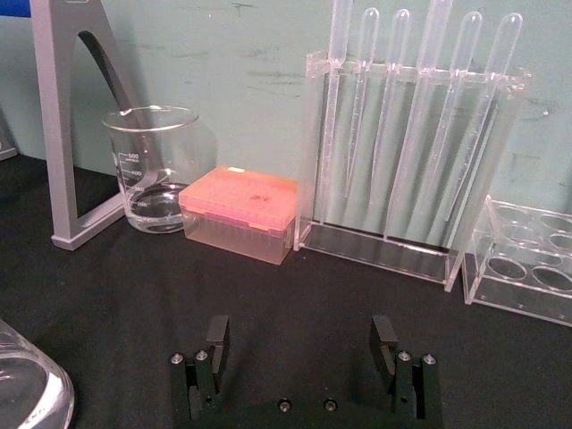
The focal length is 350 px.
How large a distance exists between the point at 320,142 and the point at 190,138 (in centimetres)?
13.2

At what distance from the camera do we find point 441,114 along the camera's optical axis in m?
0.310

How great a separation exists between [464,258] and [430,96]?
15.9cm

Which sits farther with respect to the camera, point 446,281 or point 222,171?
point 222,171

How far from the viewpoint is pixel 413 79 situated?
0.293 m

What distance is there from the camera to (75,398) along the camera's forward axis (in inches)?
8.72

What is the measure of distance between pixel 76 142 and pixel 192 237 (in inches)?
10.74

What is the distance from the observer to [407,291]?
317mm

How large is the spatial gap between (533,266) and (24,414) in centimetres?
38.7

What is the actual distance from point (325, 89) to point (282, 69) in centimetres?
5.3

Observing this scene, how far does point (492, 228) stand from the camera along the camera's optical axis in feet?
0.938

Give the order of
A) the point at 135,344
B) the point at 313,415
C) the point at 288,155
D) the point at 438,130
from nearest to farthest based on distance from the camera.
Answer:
the point at 313,415
the point at 135,344
the point at 438,130
the point at 288,155

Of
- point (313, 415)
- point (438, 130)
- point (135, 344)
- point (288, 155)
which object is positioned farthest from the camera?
point (288, 155)

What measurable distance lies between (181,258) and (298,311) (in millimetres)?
131

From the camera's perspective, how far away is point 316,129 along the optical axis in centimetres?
35.3

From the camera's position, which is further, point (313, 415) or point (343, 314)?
point (343, 314)

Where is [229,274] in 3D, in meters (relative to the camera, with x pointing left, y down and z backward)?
(0.051, 0.056, -0.329)

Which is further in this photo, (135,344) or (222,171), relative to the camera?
(222,171)

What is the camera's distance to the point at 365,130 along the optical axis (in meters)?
0.347

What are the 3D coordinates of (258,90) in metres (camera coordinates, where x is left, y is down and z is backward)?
(0.026, -0.131, -0.371)

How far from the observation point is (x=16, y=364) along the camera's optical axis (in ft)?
0.650

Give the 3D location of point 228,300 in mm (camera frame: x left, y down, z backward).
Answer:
(47, 73, -300)

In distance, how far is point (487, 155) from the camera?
0.937ft
